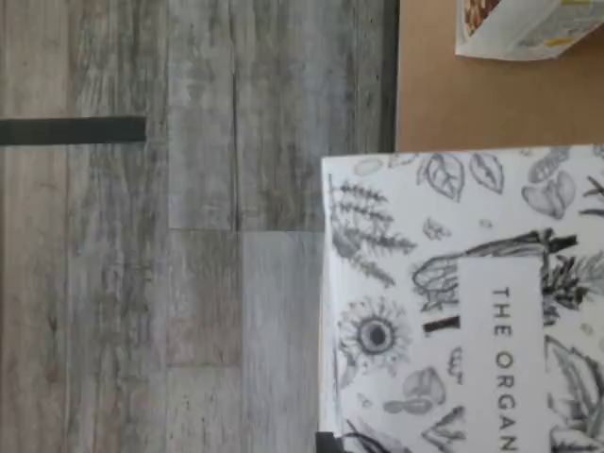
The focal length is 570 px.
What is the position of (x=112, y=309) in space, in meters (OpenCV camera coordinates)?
(-0.141, 0.051, 0.408)

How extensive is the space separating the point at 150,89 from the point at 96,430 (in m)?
0.246

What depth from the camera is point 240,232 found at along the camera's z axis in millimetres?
406

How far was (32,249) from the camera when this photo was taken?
1.341ft

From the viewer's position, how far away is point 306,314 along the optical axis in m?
0.406

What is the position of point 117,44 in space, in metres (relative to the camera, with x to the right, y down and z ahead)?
(-0.136, -0.136, 0.406)

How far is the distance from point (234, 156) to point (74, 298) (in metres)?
0.153

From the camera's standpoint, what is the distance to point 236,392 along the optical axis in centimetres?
40.7

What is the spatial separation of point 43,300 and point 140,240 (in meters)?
0.081

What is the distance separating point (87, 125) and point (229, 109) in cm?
10.2

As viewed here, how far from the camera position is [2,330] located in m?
0.409

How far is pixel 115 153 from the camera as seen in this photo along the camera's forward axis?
40.7cm

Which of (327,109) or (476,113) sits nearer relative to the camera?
(476,113)

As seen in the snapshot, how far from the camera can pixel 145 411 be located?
407 millimetres

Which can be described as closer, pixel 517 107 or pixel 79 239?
pixel 517 107

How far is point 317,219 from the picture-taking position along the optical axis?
405mm

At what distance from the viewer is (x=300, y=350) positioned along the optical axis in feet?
1.333

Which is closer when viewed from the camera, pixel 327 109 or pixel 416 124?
pixel 416 124

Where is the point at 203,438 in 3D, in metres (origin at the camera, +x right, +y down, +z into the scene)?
(-0.076, 0.143, 0.407)

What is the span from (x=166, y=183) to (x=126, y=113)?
5.7 cm

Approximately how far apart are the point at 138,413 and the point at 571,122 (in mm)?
341
